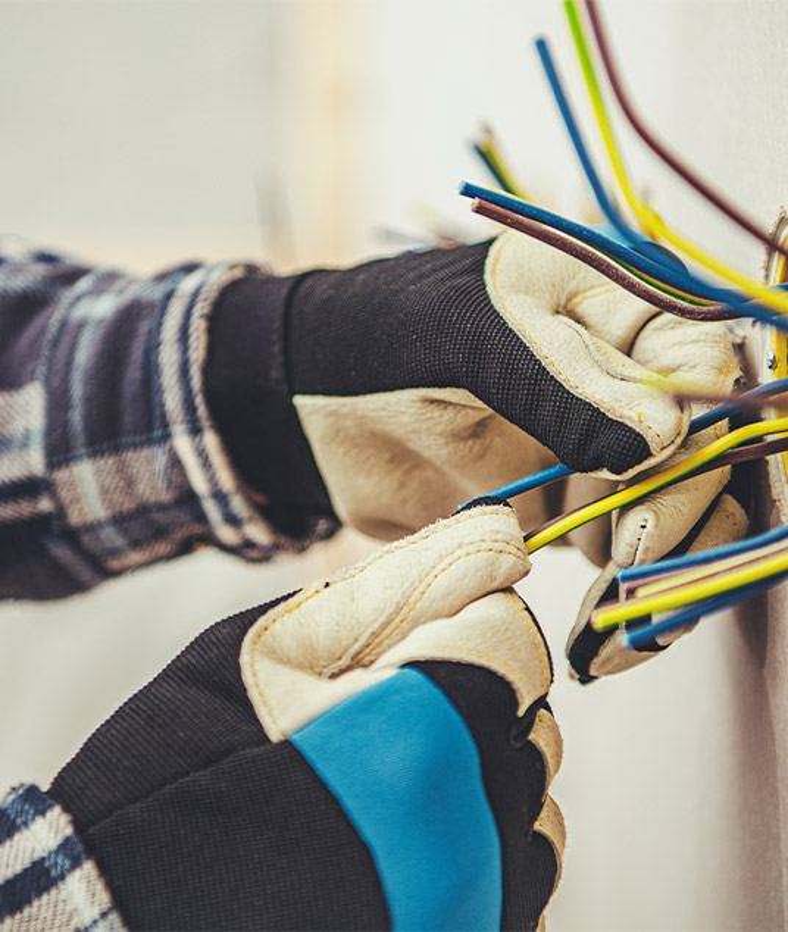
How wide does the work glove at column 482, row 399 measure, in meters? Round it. Roughly 0.10 meters.
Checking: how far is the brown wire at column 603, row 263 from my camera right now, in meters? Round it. Roughly 0.39 meters.
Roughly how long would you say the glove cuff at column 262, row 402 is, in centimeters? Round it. Roughly 11 centimeters.
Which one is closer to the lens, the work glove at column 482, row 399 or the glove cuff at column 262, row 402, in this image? The work glove.
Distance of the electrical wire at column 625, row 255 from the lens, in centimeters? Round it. Roughly 39 centimeters.
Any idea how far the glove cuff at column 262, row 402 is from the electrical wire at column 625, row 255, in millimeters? Roughly 191 millimeters.
